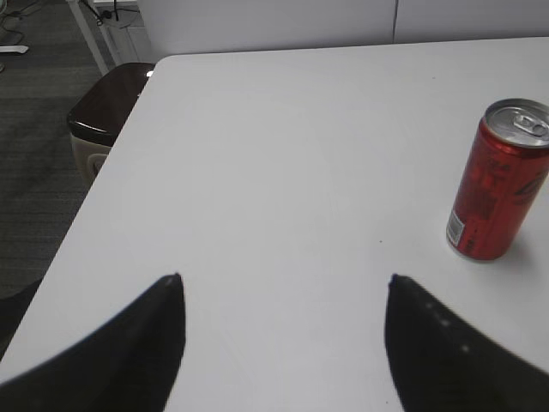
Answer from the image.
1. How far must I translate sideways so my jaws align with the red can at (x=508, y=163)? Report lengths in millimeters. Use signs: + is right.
162
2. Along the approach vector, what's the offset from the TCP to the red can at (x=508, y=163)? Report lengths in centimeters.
19
